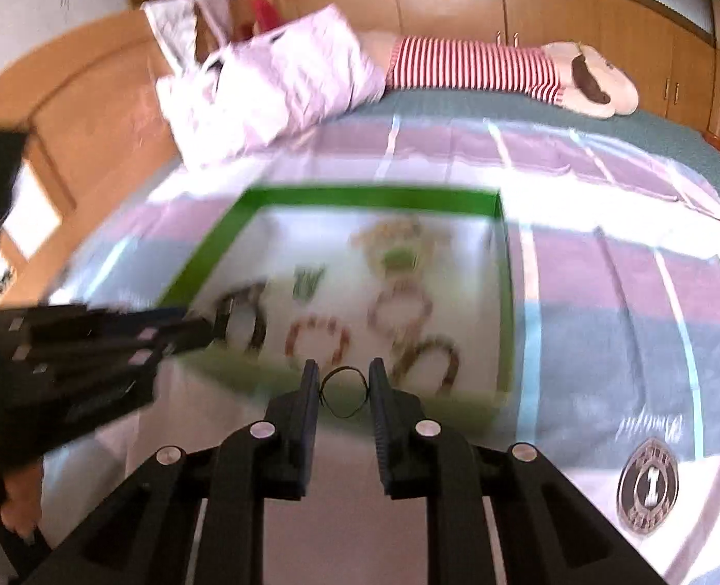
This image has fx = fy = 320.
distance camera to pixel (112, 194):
50.3cm.
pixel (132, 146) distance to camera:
52.2cm.
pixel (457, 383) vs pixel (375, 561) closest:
Pixel (375, 561).
